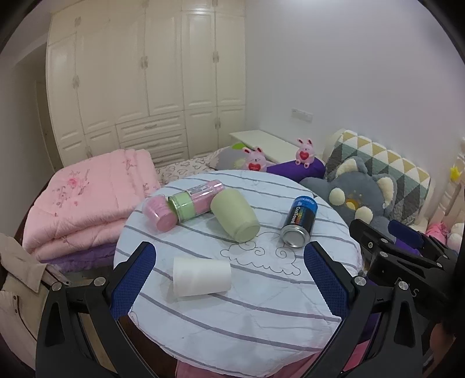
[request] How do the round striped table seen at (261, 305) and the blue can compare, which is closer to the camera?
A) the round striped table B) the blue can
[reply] A
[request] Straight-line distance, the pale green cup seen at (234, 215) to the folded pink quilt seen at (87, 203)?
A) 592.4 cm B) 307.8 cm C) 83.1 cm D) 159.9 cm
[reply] C
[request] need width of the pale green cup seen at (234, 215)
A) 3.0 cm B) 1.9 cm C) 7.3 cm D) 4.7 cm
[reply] C
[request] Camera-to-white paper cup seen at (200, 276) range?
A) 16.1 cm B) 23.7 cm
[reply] B
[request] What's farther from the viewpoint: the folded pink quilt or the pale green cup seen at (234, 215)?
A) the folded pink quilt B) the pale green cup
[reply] A
